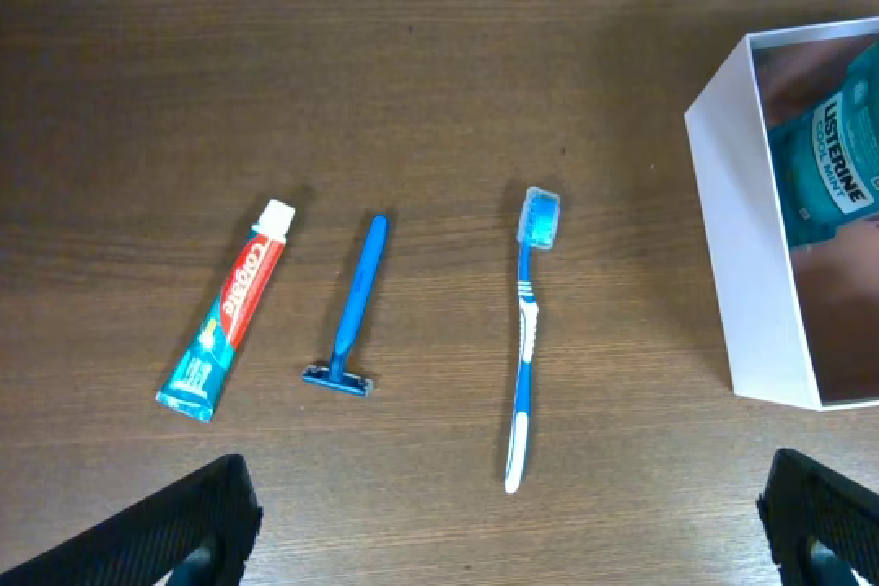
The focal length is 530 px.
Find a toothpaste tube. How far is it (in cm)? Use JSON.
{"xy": [189, 393], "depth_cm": 32.0}
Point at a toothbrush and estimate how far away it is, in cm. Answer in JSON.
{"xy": [539, 214], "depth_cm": 33.3}
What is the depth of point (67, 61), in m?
0.357
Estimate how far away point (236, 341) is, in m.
0.329
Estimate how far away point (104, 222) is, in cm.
34.5
